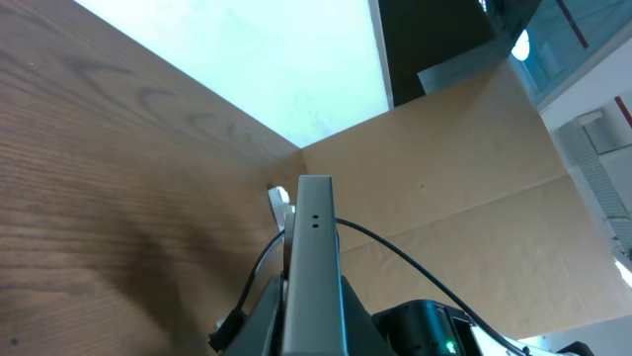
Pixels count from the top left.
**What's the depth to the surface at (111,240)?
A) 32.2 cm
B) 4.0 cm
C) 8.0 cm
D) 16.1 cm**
A)

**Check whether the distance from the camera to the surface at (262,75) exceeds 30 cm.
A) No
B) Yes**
B)

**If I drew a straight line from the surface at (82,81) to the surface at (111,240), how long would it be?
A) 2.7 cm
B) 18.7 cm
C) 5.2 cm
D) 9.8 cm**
B)

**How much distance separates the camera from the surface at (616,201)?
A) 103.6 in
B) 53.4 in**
A)

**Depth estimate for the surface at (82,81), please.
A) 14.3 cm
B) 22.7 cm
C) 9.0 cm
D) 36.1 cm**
D)

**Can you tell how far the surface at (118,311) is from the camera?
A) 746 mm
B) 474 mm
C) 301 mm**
C)

